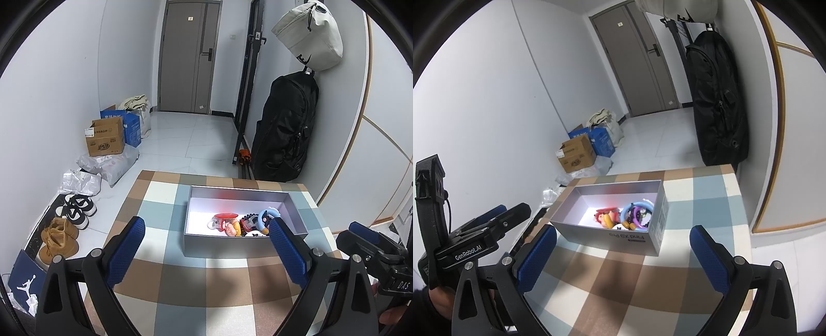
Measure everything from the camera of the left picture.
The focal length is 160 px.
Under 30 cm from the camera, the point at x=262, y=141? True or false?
false
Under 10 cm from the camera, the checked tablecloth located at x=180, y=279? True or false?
false
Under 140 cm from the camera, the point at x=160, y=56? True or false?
false
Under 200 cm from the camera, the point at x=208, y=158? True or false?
true
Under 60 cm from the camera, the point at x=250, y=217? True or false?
true
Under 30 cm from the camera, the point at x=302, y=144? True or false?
false
